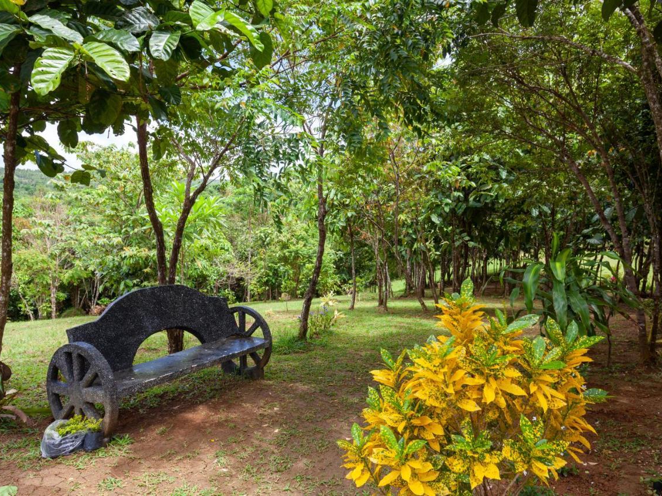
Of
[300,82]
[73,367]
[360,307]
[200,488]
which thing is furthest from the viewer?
[360,307]

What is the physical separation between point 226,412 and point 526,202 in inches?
192

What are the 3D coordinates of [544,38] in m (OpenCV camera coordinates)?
(1.51, -1.48, 2.84)

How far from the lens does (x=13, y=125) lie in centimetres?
260

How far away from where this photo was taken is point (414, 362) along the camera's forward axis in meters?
1.26

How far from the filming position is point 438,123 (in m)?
4.37

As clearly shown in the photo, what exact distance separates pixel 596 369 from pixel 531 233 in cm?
535

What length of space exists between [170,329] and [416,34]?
11.6 ft

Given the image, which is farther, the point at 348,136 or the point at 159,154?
the point at 348,136

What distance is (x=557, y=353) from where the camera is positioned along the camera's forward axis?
4.06 ft

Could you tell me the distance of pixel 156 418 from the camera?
306 cm

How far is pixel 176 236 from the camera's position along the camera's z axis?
4397 mm

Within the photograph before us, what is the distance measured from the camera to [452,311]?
1.40 meters

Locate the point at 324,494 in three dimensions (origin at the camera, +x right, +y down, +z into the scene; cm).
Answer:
(-4, 132, 213)

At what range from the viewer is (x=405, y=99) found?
3.85 m

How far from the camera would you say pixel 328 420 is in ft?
10.1

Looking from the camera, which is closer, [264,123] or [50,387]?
[50,387]

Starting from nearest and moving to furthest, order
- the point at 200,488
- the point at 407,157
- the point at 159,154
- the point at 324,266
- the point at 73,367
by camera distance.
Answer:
the point at 200,488 → the point at 73,367 → the point at 159,154 → the point at 407,157 → the point at 324,266

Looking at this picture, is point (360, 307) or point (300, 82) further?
point (360, 307)

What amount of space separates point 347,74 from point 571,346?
376cm

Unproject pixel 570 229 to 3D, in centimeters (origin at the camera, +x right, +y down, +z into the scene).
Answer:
(418, -32, 700)

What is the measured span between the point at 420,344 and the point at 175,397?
3263 millimetres

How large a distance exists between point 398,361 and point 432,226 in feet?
27.1
